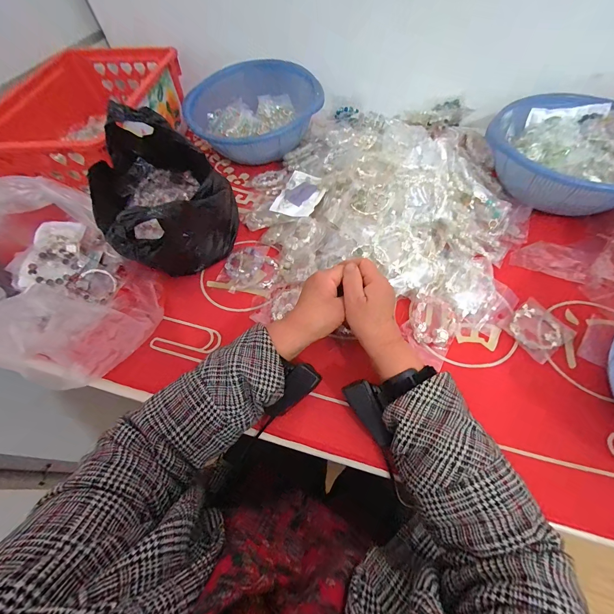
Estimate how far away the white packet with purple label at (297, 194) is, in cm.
48.6
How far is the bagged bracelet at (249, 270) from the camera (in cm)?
45.3
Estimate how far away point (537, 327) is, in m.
0.377
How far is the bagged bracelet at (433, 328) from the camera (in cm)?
38.5
